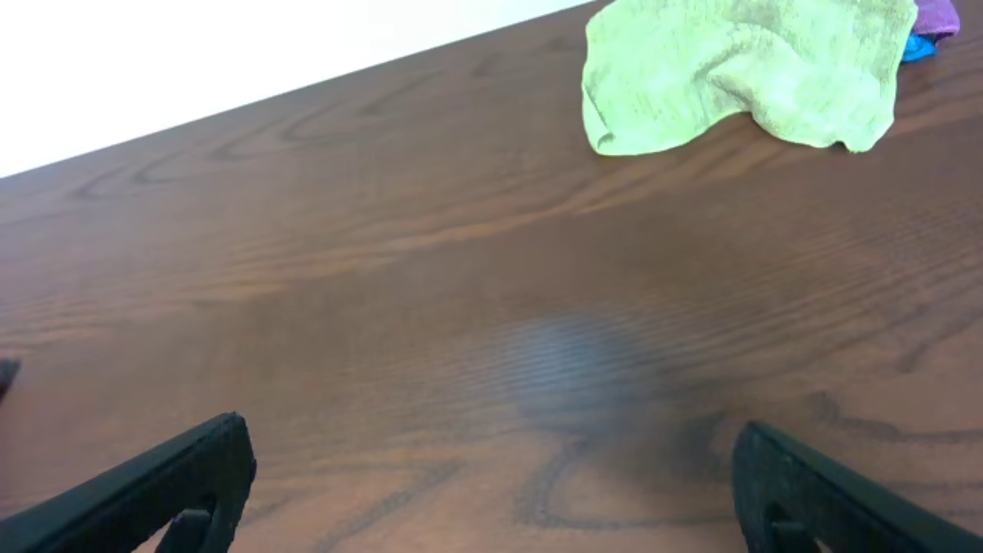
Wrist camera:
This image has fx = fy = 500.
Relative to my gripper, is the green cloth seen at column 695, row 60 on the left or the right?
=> right
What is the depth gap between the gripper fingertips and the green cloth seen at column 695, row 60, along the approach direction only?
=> ~380 millimetres
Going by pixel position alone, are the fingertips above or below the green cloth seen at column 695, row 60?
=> below
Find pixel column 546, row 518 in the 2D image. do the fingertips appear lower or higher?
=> higher
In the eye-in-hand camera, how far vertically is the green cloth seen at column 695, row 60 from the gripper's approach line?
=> 62 millimetres up
